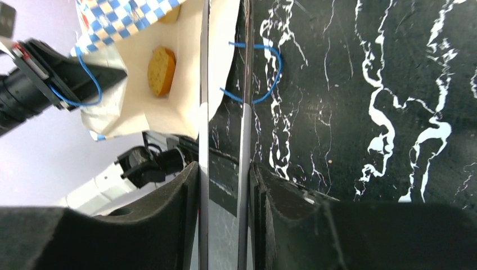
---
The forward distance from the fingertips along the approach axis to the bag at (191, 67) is 12.0 inches.
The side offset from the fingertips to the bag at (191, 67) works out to 2.9 inches to the left.
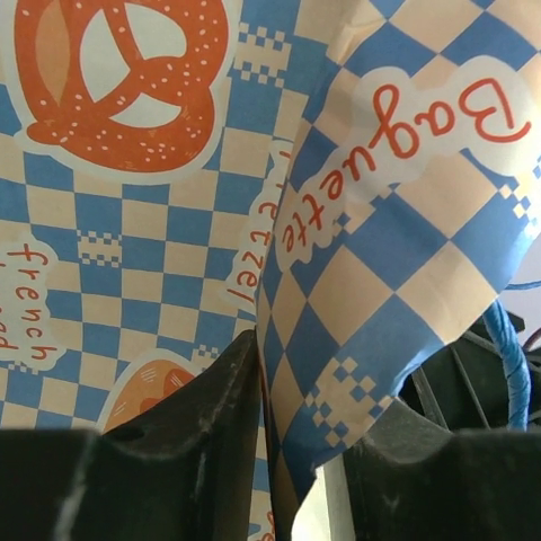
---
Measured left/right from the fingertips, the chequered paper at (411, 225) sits 0.8 inches to the right.
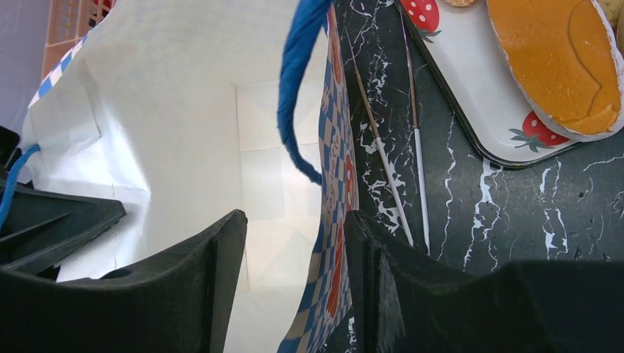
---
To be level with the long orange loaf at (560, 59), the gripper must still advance 6.8 inches.
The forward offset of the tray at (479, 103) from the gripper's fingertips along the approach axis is 7.9 inches.
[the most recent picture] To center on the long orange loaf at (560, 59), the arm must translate right.
